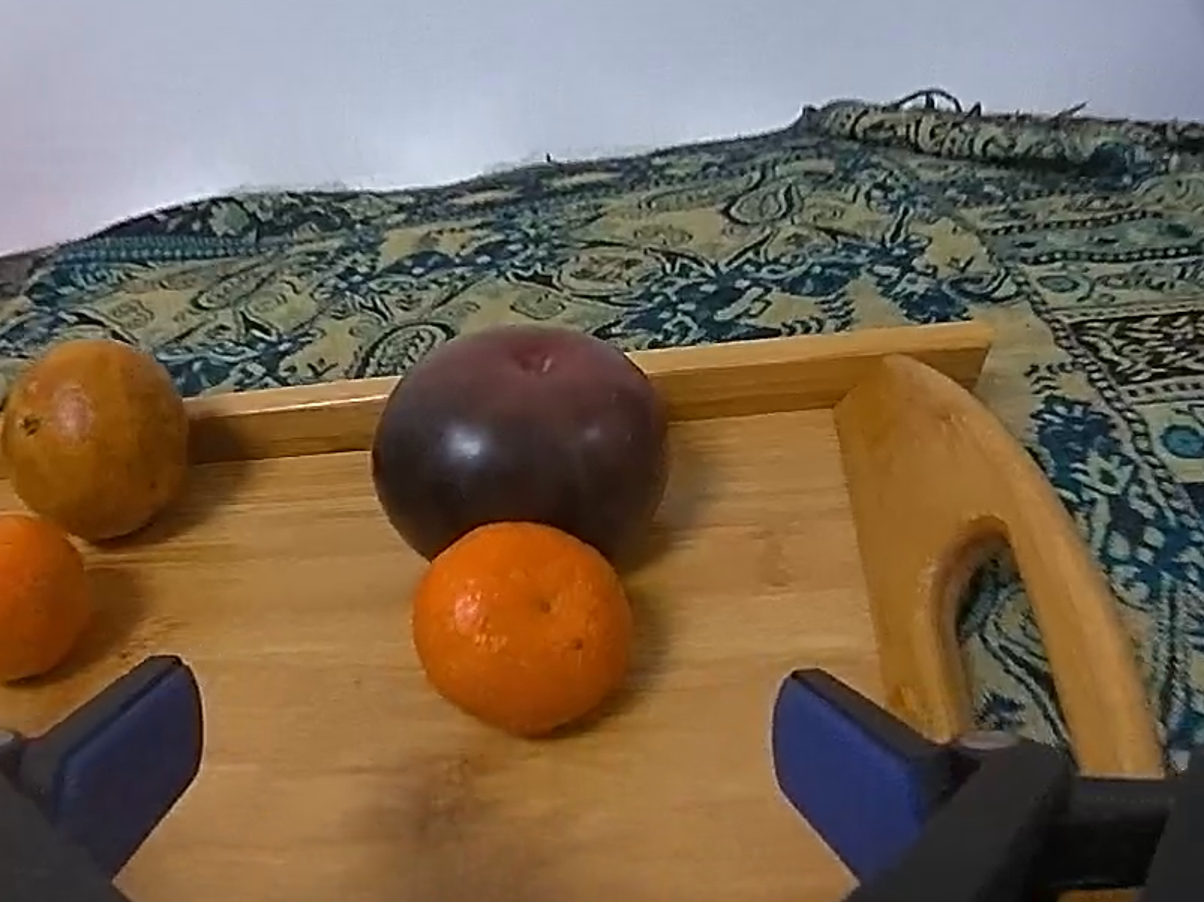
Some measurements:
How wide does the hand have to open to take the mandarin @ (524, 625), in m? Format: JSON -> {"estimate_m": 0.042}
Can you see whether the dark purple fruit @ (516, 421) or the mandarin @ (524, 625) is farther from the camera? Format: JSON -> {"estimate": "dark purple fruit"}
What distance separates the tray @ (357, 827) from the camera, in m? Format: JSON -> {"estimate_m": 0.201}
